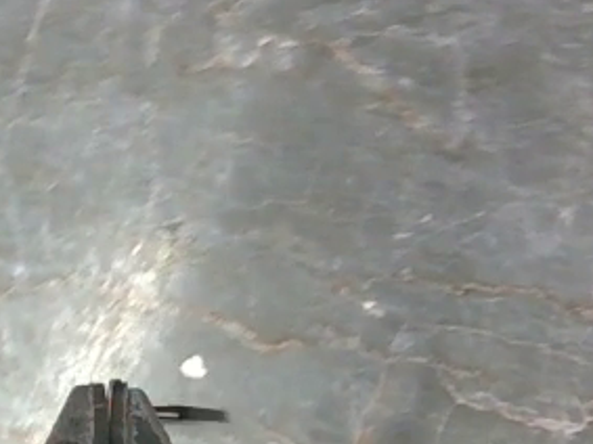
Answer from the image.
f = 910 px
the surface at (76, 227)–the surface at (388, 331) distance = 101 mm.
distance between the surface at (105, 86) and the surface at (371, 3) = 85 mm.
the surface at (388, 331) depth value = 265 mm.
